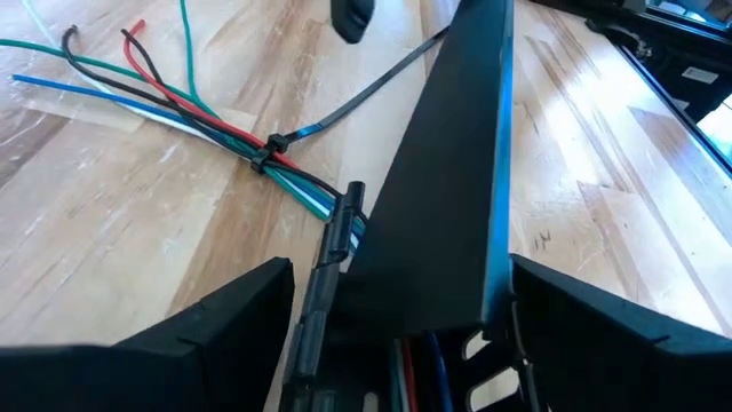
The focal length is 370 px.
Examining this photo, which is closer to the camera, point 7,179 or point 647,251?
point 7,179

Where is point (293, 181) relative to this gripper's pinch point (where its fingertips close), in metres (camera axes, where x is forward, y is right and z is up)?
(0.048, -0.042, 0.031)

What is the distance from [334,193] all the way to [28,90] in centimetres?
13.8

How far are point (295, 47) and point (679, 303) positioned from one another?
25.1 centimetres

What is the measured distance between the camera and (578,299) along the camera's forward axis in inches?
2.94

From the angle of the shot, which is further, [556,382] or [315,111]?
[315,111]

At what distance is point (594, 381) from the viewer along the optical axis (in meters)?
0.069

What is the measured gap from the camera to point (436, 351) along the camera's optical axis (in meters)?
0.107

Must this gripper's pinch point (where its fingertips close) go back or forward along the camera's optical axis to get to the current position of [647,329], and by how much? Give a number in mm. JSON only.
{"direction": "back", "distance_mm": 46}

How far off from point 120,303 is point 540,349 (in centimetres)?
11.8

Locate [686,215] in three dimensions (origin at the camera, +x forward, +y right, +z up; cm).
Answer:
(22.2, 19.2, -0.4)

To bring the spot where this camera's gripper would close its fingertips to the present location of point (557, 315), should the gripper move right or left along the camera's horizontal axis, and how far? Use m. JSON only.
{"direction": "right", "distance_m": 0.031}

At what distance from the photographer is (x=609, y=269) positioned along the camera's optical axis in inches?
6.87

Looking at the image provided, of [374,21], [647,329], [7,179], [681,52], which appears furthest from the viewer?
[681,52]

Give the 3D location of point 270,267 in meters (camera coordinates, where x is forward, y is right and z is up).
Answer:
(0.094, -0.025, -0.015)

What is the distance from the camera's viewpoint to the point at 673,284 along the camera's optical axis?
0.178 metres

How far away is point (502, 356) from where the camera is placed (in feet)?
0.303

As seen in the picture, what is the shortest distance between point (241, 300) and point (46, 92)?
158 mm

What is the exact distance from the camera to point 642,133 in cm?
28.1

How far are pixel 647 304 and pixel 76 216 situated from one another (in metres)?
0.233

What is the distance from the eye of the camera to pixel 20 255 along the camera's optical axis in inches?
4.43

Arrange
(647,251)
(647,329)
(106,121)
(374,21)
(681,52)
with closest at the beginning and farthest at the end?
(647,329)
(106,121)
(647,251)
(374,21)
(681,52)

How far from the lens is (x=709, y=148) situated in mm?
293

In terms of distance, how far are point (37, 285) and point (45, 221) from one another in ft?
0.080

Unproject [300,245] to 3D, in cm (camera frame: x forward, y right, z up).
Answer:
(14.0, -2.6, -1.4)

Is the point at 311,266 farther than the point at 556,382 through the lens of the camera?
Yes

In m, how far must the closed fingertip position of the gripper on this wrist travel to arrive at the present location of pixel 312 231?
0.050
